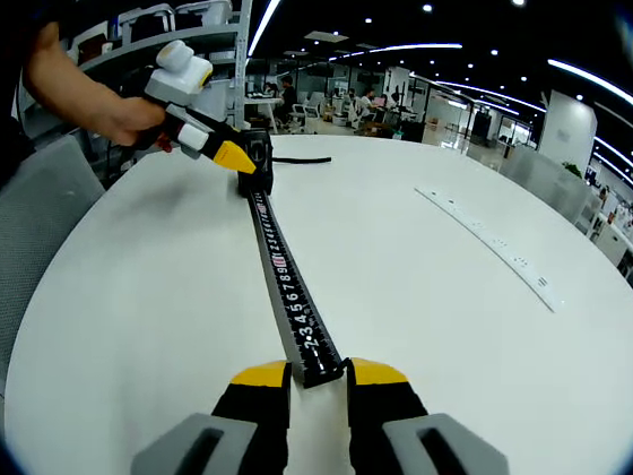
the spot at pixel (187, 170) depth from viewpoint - 41 cm
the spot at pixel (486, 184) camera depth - 50 cm
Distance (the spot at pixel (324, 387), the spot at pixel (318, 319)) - 4 cm
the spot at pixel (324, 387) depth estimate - 12 cm
